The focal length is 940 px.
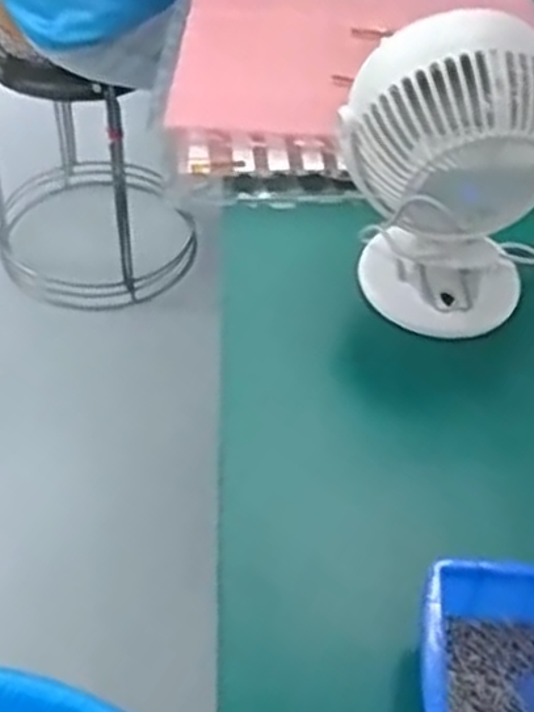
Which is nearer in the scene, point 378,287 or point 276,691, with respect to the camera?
point 276,691

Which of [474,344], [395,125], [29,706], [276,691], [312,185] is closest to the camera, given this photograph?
[29,706]

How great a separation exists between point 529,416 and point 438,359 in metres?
0.072

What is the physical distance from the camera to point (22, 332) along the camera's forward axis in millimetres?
2300

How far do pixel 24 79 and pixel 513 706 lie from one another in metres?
1.168

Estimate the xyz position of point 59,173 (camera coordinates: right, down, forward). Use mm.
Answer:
(-401, -354, 1825)

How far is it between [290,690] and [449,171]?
307 millimetres

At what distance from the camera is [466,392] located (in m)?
0.643

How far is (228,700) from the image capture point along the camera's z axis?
1.611 ft

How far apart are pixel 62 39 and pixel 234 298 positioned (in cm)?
68.3

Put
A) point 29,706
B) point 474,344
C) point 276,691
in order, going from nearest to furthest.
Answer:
point 29,706 → point 276,691 → point 474,344

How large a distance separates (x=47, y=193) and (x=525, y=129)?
1.441m

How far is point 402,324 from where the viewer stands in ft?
2.178

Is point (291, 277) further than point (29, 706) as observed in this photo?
Yes

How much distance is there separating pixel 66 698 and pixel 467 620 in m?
0.262

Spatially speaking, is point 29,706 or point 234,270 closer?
point 29,706

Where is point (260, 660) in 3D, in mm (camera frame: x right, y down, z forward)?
(-3, 159, 508)

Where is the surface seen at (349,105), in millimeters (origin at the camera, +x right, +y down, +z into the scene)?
(52, -159, 586)

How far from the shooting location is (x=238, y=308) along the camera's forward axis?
659 millimetres

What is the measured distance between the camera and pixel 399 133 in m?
0.578

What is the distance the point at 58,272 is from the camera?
1889 mm

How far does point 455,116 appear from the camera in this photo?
556mm

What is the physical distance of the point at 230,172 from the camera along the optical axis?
0.744 metres
